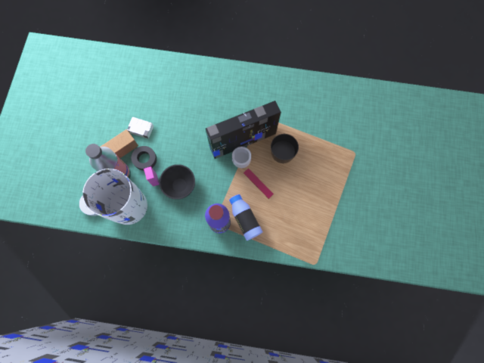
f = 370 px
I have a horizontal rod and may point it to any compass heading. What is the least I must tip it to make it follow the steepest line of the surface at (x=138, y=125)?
Roughly 0 deg.
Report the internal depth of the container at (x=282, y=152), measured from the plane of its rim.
Roughly 0.036m.
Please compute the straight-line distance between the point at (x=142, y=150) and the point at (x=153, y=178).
Roughly 0.102m.
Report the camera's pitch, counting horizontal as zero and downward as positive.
Roughly 75 deg.
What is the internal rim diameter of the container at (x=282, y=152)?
Roughly 0.067m.
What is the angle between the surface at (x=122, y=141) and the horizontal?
Roughly 1 deg.
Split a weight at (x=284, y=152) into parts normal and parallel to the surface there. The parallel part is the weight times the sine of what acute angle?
Roughly 0 deg.
